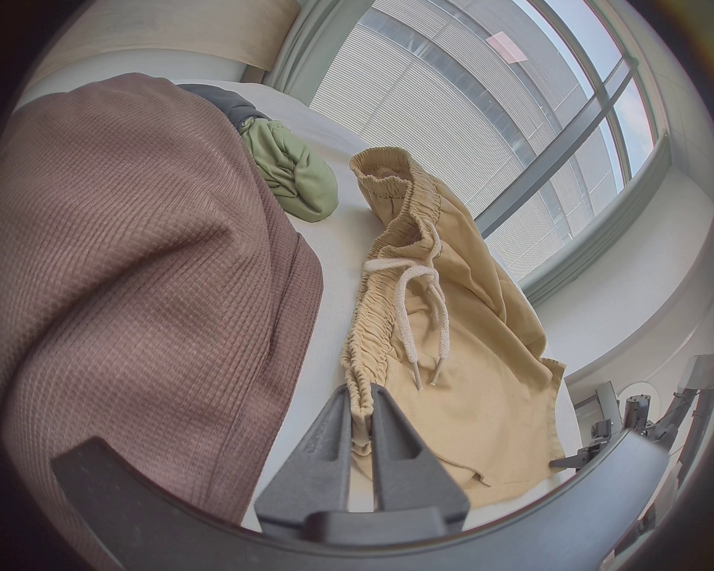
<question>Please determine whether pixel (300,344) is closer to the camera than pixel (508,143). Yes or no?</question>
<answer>Yes</answer>
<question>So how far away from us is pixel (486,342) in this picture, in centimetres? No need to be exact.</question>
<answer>Looks like 20 centimetres.</answer>
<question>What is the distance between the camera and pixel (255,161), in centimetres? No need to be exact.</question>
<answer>14 centimetres or so.</answer>
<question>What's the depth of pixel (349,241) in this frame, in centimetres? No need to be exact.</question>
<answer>18 centimetres or so.</answer>
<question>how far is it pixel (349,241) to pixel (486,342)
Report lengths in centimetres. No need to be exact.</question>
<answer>20 centimetres or so.</answer>
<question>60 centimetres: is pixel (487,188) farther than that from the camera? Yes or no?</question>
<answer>Yes</answer>
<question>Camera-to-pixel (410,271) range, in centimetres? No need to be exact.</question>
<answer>Depth: 13 centimetres.</answer>
